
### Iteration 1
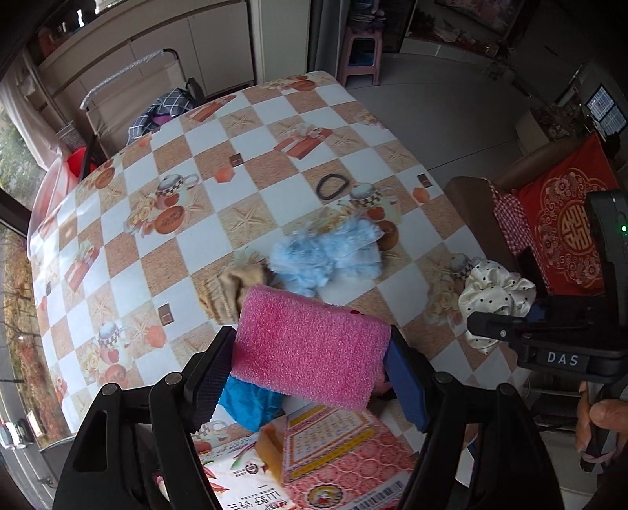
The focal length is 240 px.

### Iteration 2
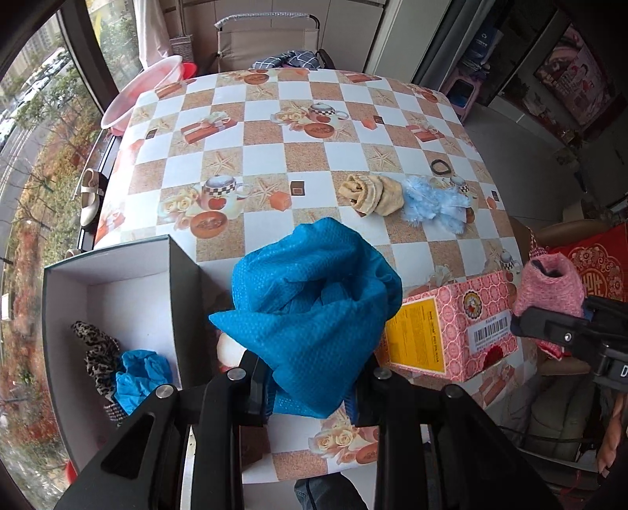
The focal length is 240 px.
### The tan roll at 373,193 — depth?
11.4 in.

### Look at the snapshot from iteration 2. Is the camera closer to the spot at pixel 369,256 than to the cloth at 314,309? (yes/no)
No.

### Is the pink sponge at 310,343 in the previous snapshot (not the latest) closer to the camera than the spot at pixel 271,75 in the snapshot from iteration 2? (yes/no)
Yes.

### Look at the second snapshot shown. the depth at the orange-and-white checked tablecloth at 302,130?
14.3 in.

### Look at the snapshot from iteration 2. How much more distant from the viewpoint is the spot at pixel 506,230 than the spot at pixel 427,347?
7.3 in.

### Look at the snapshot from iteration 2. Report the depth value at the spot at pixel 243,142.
13.5 in.

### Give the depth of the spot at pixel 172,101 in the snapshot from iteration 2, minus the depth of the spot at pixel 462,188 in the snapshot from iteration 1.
-5.4 in.

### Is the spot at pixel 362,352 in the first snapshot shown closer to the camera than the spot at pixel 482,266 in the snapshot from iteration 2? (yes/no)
Yes.

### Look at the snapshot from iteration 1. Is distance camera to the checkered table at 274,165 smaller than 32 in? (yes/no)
Yes.

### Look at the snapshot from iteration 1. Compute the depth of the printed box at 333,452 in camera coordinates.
4.7 in.

